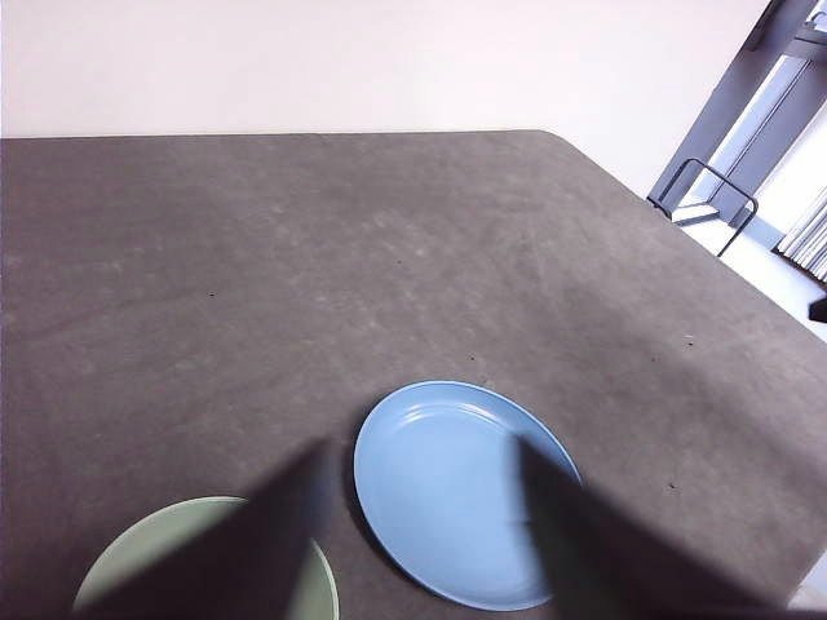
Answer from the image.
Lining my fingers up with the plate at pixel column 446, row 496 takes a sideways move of 18 mm to the right.
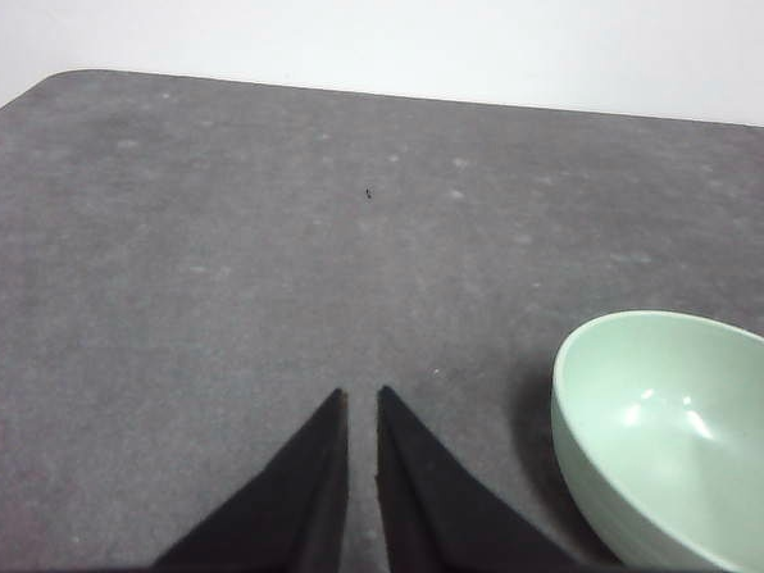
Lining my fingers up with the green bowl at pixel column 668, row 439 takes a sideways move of 147 mm to the right.
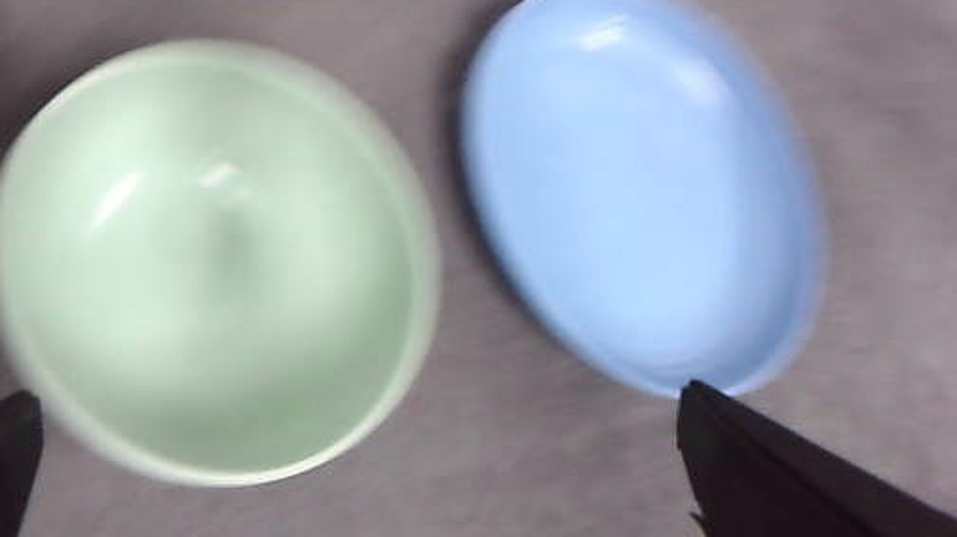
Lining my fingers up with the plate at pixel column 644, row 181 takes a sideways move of 135 mm to the right.
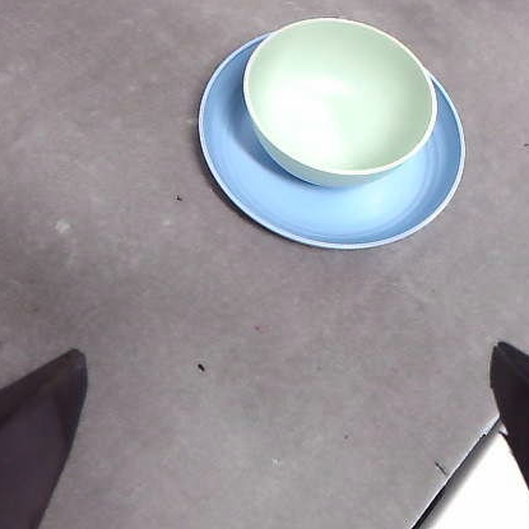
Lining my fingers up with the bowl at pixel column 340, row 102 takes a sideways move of 39 mm to the right.
